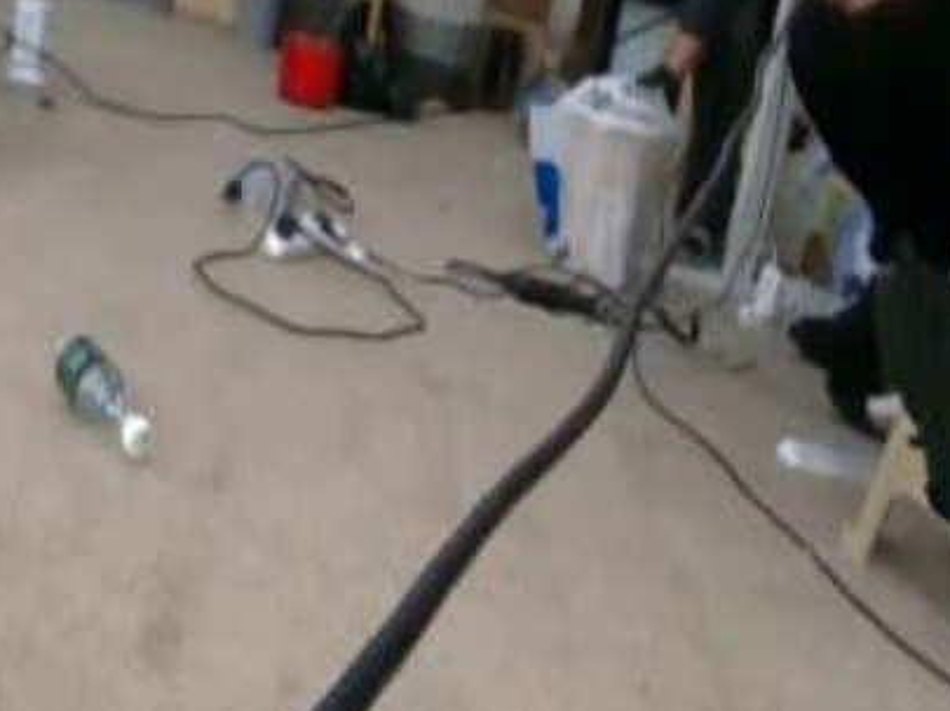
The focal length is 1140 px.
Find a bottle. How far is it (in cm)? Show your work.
Location: (95, 390)
Endpoints: (67, 344), (136, 458)
Span in the image = √((136 − 67)² + (458 − 344)²) = 133 px
Physical span ≈ 14.6 cm
Depth = focal length × physical span ÷ span in the image = 1140 × 14.6 ÷ 133 = 125.1 cm
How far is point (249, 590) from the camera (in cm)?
108.5
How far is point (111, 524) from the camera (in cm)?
112.7
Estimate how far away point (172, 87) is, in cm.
330.0
